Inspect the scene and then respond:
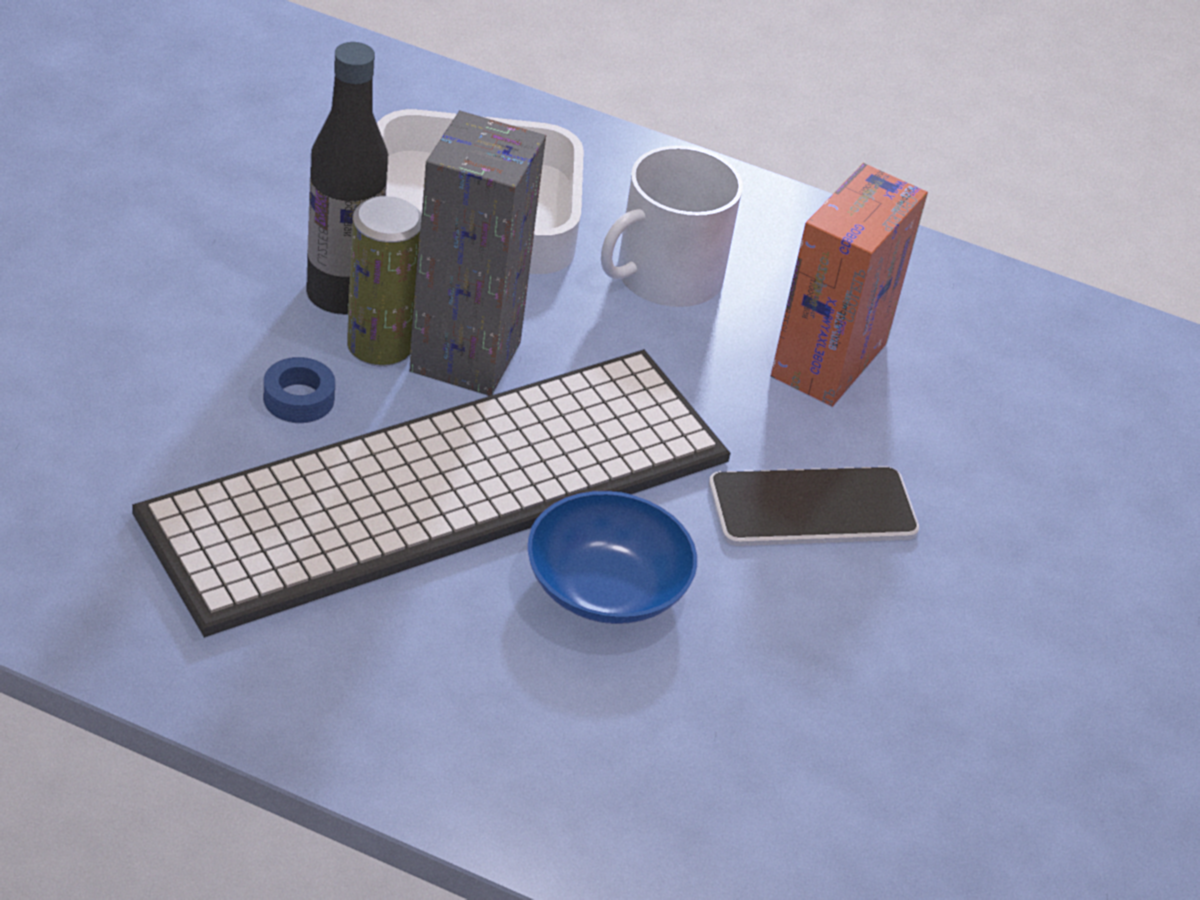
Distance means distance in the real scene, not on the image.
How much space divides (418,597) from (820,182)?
6.159 ft

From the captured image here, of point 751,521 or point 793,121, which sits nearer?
point 751,521

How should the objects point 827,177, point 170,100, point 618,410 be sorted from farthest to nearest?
point 827,177 → point 170,100 → point 618,410

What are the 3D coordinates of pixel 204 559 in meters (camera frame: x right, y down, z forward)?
(-0.278, 0.077, 1.589)

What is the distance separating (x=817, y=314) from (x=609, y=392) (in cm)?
17.3

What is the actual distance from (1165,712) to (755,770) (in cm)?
31.1

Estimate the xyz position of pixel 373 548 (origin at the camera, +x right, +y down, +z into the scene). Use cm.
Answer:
(-16.2, 7.0, 161.5)

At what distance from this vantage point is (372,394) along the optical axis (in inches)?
69.12

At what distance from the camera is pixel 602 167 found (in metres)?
2.001

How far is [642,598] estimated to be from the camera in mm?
1629

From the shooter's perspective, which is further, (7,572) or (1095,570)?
(1095,570)

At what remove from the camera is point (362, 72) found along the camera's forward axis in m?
1.677

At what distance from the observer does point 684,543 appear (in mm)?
1639

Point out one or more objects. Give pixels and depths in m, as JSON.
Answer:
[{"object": "can", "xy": [383, 280], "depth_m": 1.714}, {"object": "mug", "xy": [673, 239], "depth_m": 1.826}]

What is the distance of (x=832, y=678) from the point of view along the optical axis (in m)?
1.600

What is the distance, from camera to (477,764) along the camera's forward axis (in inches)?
59.39

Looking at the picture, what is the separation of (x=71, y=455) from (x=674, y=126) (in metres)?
1.885

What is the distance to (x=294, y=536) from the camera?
63.57 inches
